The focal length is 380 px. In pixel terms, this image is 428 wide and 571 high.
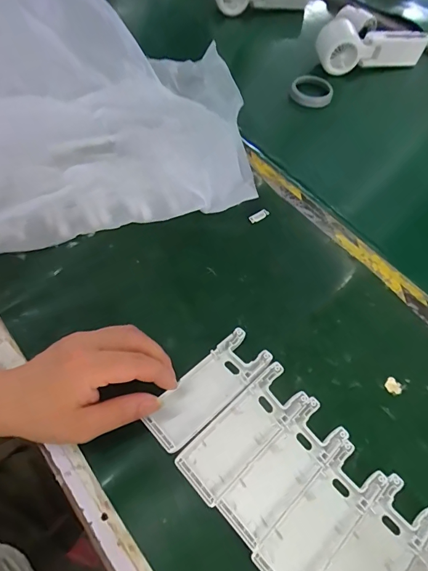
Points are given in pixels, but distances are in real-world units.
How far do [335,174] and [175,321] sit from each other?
2.711 ft

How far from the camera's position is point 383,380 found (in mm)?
324

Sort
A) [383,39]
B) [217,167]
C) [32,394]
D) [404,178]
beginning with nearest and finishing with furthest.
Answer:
[32,394], [217,167], [383,39], [404,178]

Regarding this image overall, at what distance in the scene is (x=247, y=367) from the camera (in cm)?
30.0

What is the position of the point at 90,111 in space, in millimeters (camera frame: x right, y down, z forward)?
(-124, -175, 386)

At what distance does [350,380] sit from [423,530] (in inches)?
4.30

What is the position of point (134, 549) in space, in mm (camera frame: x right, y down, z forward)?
(-53, 175, 256)

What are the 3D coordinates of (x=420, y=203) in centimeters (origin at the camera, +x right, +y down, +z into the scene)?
(56.2, -22.3, 104.3)

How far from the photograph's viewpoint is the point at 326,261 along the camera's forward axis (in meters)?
0.385

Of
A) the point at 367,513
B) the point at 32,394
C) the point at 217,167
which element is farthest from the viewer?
the point at 217,167

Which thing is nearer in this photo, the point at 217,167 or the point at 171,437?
the point at 171,437

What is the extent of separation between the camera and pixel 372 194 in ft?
3.433

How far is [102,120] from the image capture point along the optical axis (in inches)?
15.56

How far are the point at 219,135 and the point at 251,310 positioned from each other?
0.611 feet

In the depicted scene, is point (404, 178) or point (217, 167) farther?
point (404, 178)

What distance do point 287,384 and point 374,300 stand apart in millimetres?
124

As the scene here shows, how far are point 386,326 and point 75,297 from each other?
277mm

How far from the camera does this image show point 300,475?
281mm

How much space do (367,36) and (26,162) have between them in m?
0.503

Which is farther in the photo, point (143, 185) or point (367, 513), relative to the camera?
point (143, 185)

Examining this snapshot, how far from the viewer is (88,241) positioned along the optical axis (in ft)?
1.218

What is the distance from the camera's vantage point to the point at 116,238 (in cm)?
37.4

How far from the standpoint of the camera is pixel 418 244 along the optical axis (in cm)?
111.2
